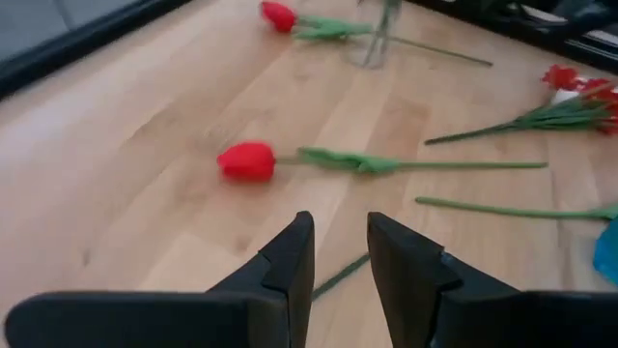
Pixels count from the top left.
Input: Which side of the image would the thin green stem at pixel x=340, y=275 move toward on its way to the red tulip at pixel x=245, y=159, the left or the right?
Output: left
Input: Is the red tulip at pixel x=245, y=159 over 20 mm across?
Output: yes
Input: Which is it in the photo: is the thin green stem at pixel x=340, y=275 up or down from the red tulip at pixel x=245, y=159?
Output: down
